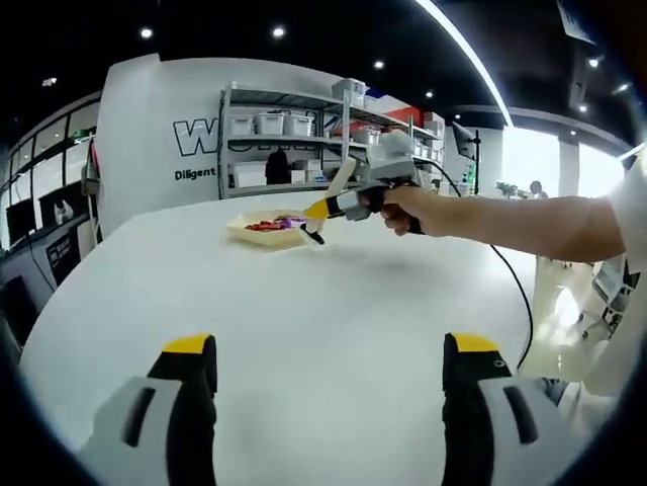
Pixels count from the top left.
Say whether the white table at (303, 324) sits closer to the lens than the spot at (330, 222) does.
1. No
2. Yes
2
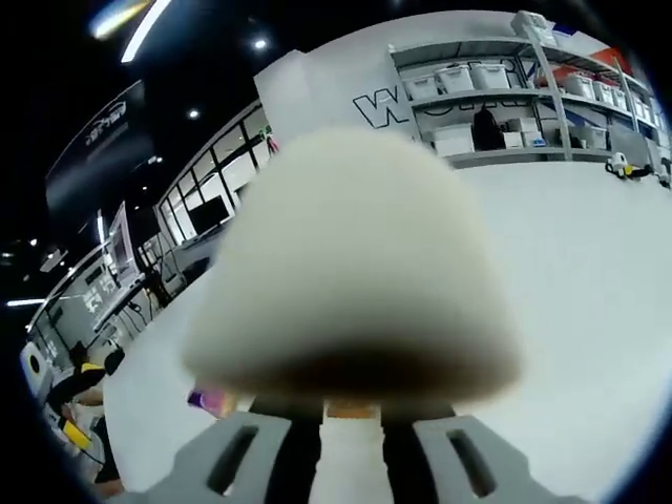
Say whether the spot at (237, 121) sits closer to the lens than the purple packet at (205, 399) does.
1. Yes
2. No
2
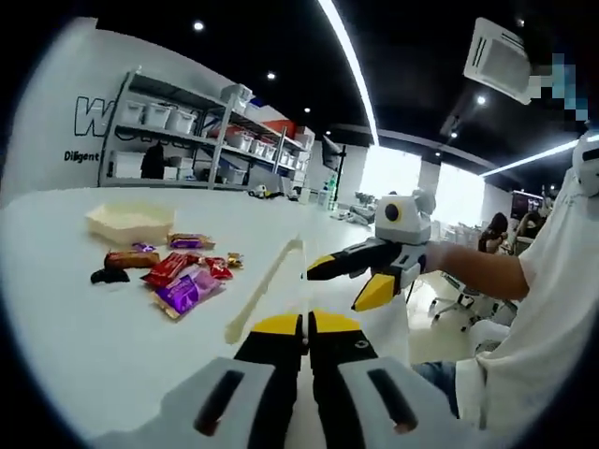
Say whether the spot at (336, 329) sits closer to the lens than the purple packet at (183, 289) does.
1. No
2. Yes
2
